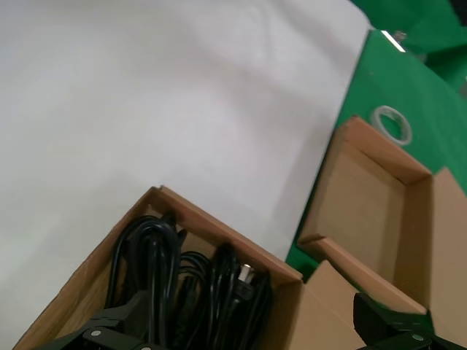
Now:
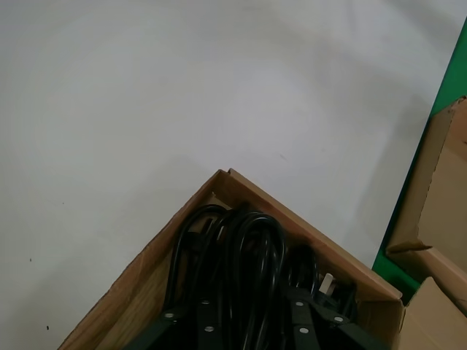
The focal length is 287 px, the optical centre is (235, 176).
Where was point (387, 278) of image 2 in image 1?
[298, 264]
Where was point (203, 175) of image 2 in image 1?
[140, 190]
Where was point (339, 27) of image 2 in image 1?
[258, 54]
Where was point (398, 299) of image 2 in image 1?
[300, 279]
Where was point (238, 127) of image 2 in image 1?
[171, 146]
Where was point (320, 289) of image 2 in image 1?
[239, 278]
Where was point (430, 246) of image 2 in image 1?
[325, 237]
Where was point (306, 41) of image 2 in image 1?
[230, 67]
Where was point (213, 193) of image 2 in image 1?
[149, 205]
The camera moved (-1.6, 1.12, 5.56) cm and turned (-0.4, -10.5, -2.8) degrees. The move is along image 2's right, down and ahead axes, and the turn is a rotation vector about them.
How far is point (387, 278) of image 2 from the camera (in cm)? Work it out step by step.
Match in image 1: (298, 264)
Lens distortion: small
Without the rotation = (298, 264) rotated by (0.4, 10.5, 2.8) degrees = (351, 271)
Parallax in x = 351 - 387 = -36 px
Pixels from centre = 351 - 235 = 116 px
Depth = (focal length · move right - pixels from centre · move ahead) / parallax = (287 · (-1.6) - 116 · 5.56) / (-36) = (-459.2 - 644.96) / (-36) = -1104.16 / (-36) = 30.7 cm
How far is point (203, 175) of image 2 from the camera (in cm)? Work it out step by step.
Match in image 1: (140, 190)
Lens distortion: small
Without the rotation = (140, 190) rotated by (0.4, 10.5, 2.8) degrees = (195, 184)
Parallax in y = 184 - 175 = 9 px, too small to triangulate
Depth by eye ≈ 28.6 cm
